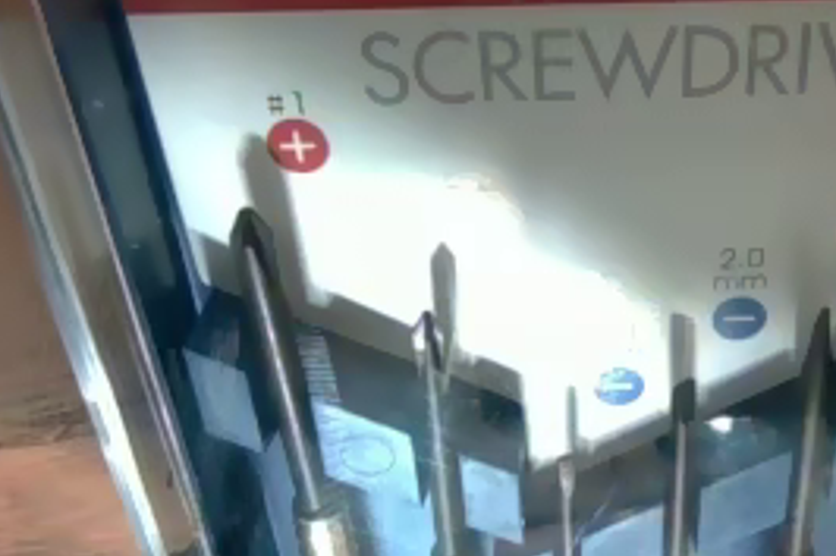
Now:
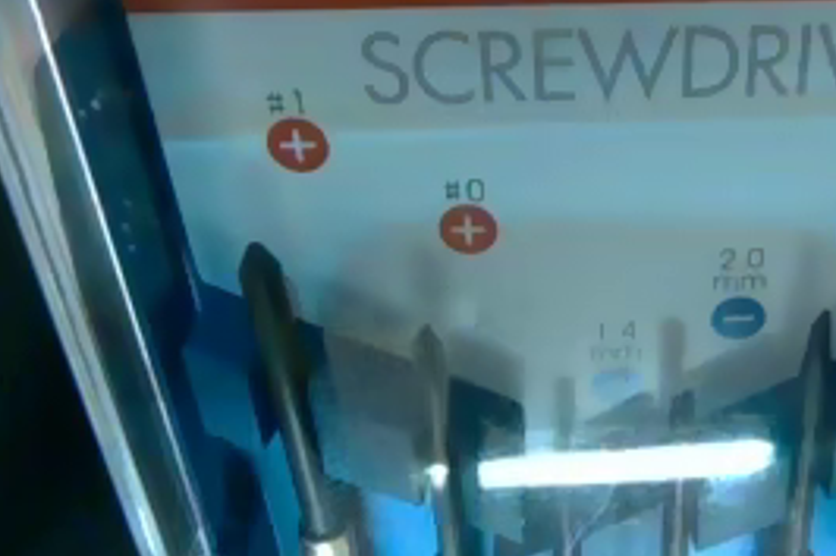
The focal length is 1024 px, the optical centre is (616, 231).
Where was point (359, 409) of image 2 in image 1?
moved
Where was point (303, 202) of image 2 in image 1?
moved
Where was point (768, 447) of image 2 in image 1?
moved
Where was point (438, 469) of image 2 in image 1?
moved
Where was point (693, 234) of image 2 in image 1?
moved
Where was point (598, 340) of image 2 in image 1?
moved
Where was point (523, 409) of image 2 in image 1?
moved
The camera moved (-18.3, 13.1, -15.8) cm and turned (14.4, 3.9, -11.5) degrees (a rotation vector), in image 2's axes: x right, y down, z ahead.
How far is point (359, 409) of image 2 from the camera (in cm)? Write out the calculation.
Match in image 1: it moved, so can't triangulate
Depth ≈ 6.8 cm
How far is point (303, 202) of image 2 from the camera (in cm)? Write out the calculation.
Match in image 1: it moved, so can't triangulate
Depth ≈ 6.2 cm
